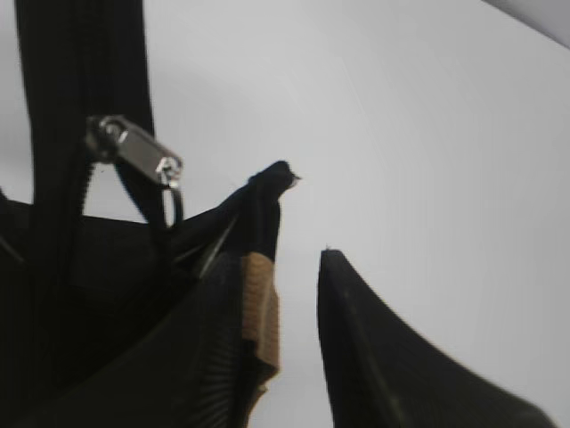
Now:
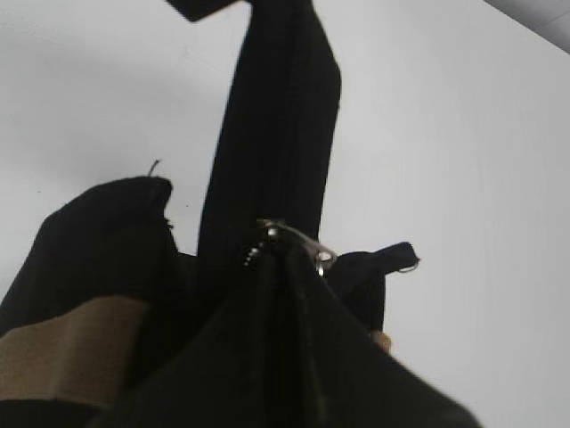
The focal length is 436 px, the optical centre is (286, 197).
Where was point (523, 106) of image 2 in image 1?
[446, 61]
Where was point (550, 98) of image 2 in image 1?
[473, 52]
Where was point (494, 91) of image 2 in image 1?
[417, 47]
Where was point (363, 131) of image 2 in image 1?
[285, 89]
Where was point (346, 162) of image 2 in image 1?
[269, 121]
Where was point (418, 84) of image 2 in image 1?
[339, 41]
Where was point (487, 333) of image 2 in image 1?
[419, 276]
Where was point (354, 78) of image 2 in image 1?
[273, 37]
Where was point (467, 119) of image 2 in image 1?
[390, 75]
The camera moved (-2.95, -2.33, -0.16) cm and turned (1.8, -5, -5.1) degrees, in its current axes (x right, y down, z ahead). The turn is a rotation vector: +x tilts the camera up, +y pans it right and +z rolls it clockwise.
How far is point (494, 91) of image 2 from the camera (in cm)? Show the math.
Same point in image 1: (417, 47)
Lens distortion: small
Corrected for the turn = (417, 47) rotated by (-1.8, 5, 5.1) degrees = (471, 72)
Disparity in x = 471 - 494 = -23 px
Pixels from centre = 471 - 286 = 185 px
Depth = (focal length · move right - pixels from centre · move ahead) / disparity = (436 · (-2.95) - 185 · (-0.16)) / (-23) = (-1286.2 - (-29.6)) / (-23) = -1256.6 / (-23) = 54.6 cm
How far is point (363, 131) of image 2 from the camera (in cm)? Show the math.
Same point in image 1: (285, 89)
Lens distortion: small
Corrected for the turn = (285, 89) rotated by (-1.8, 5, 5.1) degrees = (332, 105)
Disparity in x = 332 - 363 = -31 px
Pixels from centre = 332 - 286 = 46 px
Depth = (focal length · move right - pixels from centre · move ahead) / disparity = (436 · (-2.95) - 46 · (-0.16)) / (-31) = (-1286.2 - (-7.36)) / (-31) = -1278.84 / (-31) = 41.3 cm
